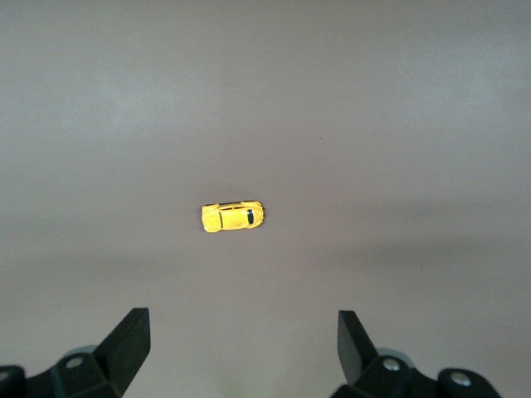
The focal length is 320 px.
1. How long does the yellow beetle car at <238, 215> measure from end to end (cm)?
Somewhere around 10.5 centimetres.
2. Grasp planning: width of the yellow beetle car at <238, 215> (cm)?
The yellow beetle car at <238, 215>: about 4.5 centimetres.
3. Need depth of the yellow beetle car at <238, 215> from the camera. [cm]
The depth is 53.1 centimetres.
